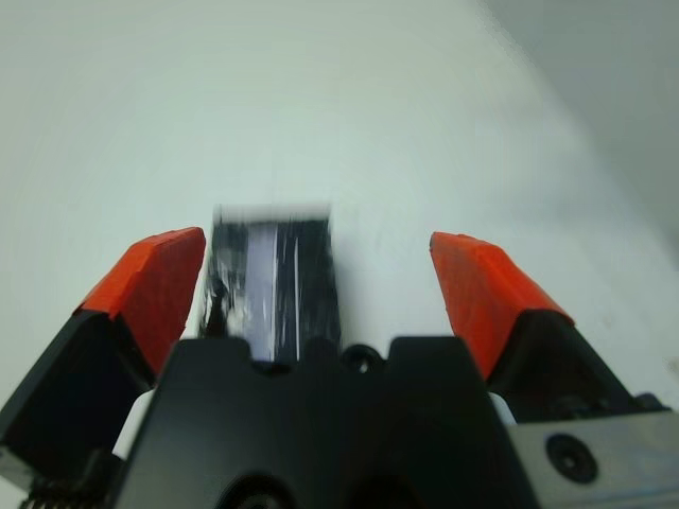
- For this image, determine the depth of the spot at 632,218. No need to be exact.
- 22 centimetres
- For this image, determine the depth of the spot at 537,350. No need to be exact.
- 7 centimetres
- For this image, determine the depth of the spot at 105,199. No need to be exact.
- 20 centimetres
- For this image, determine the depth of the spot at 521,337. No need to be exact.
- 8 centimetres
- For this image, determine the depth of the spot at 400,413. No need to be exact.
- 5 centimetres
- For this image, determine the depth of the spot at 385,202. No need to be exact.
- 21 centimetres
